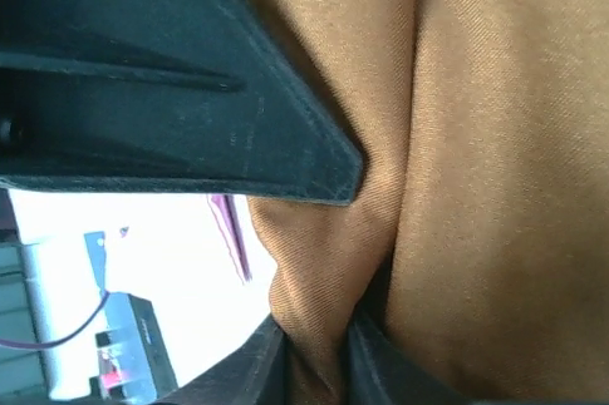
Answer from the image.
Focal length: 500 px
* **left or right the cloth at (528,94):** right
